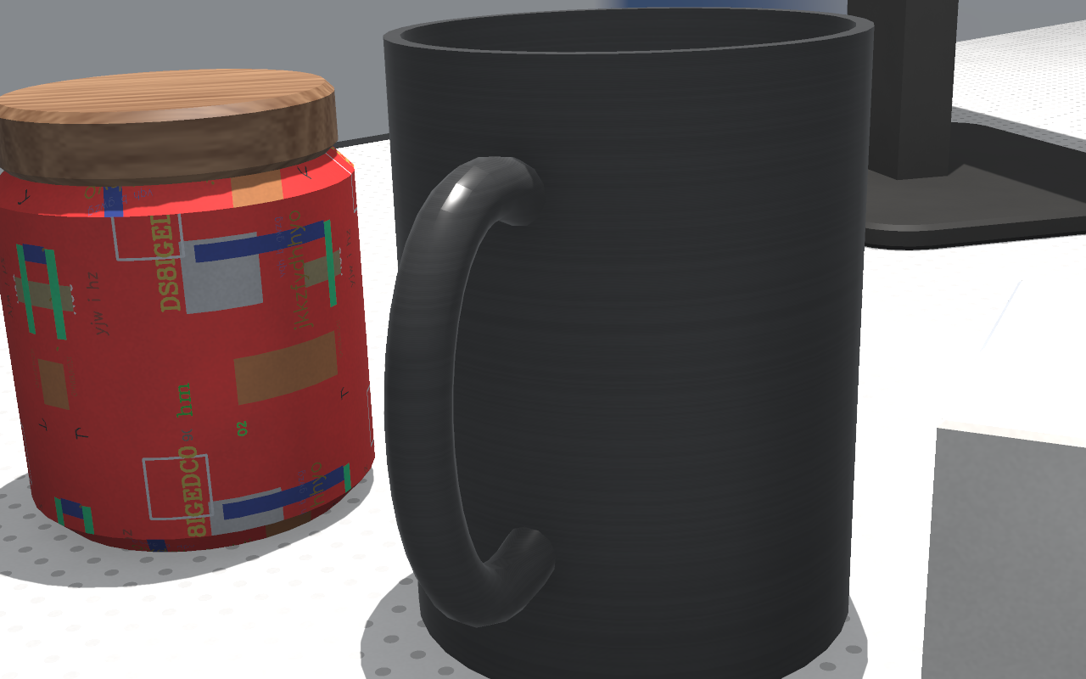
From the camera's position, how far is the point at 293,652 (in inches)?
10.21

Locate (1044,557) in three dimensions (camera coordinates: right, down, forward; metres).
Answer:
(0.059, 0.026, 0.161)

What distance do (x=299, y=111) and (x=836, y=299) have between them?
122 millimetres

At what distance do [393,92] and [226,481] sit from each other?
0.10 metres

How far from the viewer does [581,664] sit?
0.24m

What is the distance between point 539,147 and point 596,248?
0.059 feet

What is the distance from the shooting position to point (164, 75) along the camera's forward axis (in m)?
0.33

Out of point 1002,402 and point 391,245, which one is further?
point 391,245

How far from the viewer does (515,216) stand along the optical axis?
0.692 feet

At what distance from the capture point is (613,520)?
0.23m

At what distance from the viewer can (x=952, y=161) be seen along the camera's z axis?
0.65m

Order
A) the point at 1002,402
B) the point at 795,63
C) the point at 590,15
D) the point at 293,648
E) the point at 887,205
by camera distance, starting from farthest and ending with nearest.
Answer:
the point at 887,205 → the point at 590,15 → the point at 293,648 → the point at 795,63 → the point at 1002,402

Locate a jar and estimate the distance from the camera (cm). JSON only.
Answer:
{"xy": [184, 304], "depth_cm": 27.8}

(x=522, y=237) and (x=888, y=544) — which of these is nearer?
(x=522, y=237)

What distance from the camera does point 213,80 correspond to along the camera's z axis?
0.32m

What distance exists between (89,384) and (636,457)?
4.94 inches

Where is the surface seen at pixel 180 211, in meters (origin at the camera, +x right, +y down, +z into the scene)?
(-0.072, -0.025, 0.273)

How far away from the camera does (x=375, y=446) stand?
35.6 cm
